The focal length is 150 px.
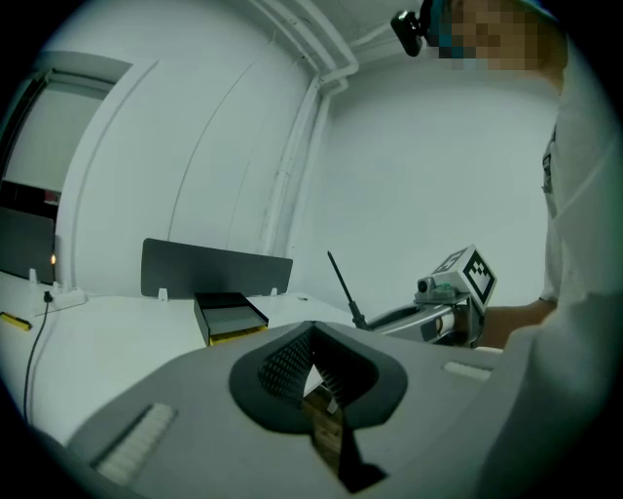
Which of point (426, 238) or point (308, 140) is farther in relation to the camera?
point (308, 140)

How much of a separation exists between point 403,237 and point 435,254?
21.1 cm

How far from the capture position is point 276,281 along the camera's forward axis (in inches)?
35.35

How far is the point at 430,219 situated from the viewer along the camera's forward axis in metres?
0.715

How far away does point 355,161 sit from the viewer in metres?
1.051

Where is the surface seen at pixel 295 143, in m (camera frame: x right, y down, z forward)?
(-0.116, -0.741, 0.901)

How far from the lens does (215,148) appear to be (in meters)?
0.602

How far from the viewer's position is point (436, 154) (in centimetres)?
70.5

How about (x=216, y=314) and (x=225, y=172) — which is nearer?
(x=216, y=314)

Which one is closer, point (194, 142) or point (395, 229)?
point (194, 142)

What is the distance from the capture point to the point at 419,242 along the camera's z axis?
74.2 cm

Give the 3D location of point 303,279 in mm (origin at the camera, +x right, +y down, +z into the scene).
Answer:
(-69, 242, 1157)

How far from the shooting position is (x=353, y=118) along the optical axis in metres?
1.128

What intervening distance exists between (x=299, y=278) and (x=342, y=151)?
1.146 m

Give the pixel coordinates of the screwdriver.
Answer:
(344, 287)

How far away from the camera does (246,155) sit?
74.2cm

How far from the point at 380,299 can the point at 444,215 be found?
629 mm

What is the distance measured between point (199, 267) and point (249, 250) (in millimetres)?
343
